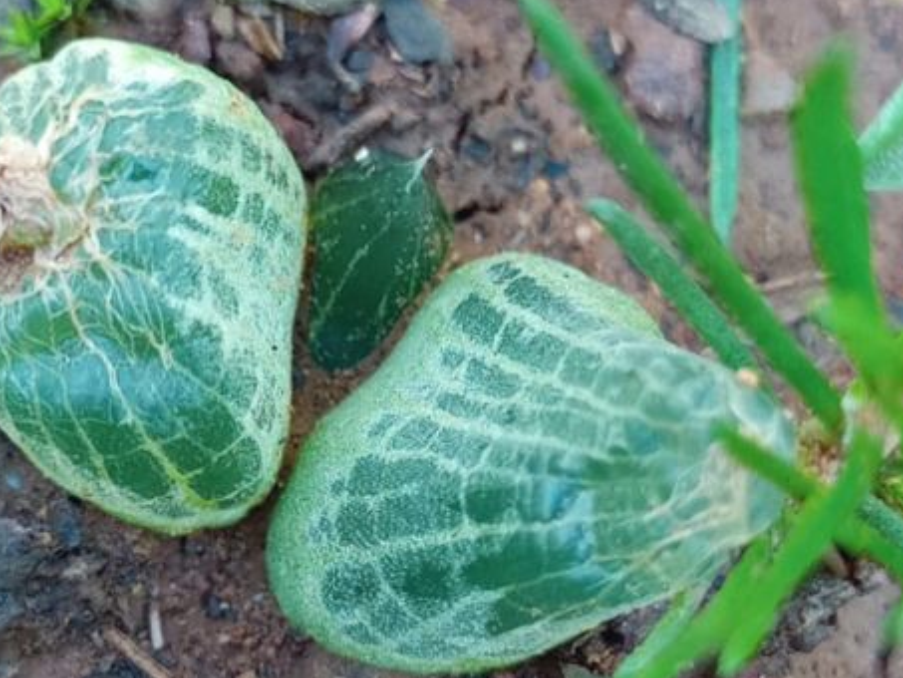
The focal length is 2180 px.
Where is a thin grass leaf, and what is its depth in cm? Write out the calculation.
Location: (840, 210)
Edge pixels: (824, 54), (872, 381)
Size in the image = sqrt((872 - 824)^2 + (381 - 54)^2) = 331 px
Actual size ≈ 1.0 cm
Depth = focal length * actual size / size in the image = 2180 * 1.0 / 331 = 6.6 cm
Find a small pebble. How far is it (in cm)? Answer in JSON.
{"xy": [662, 68], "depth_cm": 10.3}
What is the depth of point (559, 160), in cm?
10.2
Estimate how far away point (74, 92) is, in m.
0.080
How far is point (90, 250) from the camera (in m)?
0.077
